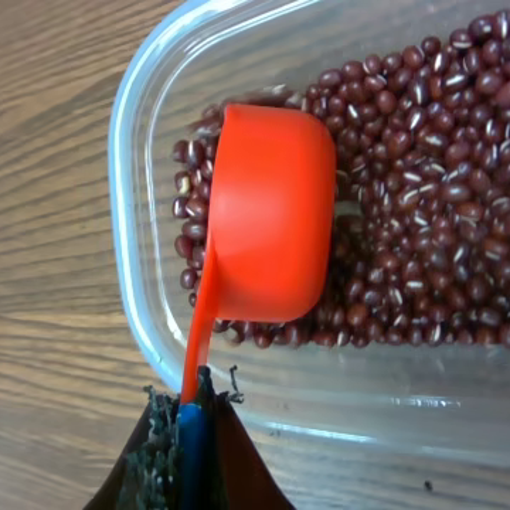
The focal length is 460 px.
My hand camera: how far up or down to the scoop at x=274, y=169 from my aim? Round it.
4 centimeters up
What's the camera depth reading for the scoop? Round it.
Approximately 12 centimeters
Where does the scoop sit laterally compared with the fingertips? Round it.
2 centimeters right
